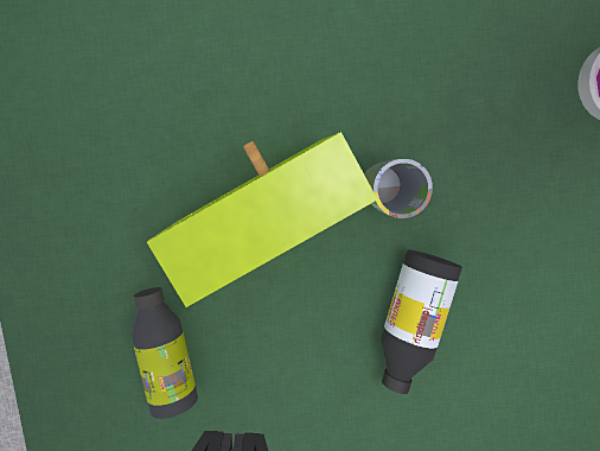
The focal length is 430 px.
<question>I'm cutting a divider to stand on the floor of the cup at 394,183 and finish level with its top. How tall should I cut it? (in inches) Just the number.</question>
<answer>2.8</answer>
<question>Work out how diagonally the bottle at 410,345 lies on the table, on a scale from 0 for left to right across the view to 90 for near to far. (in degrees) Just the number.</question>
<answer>74</answer>
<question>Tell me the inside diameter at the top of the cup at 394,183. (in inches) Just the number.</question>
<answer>1.9</answer>
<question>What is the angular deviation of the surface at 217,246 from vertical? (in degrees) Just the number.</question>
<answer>90</answer>
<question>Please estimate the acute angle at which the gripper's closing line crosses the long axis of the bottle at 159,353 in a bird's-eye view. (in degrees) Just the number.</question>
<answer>77</answer>
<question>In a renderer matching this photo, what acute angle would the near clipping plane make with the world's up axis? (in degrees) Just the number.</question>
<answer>80</answer>
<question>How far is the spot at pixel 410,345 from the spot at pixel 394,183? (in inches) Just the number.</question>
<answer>6.8</answer>
